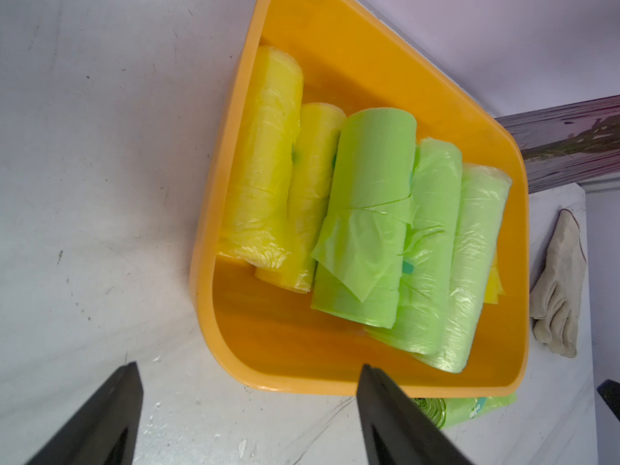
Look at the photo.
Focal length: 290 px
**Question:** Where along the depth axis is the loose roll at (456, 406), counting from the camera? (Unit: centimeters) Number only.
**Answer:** 29.3

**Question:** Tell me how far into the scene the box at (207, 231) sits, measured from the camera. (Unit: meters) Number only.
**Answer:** 0.139

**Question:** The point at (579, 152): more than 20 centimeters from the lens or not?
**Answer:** Yes

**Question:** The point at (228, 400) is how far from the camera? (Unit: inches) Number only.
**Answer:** 8.3

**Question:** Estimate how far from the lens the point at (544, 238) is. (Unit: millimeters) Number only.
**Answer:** 586

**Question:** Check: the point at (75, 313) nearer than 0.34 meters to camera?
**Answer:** Yes

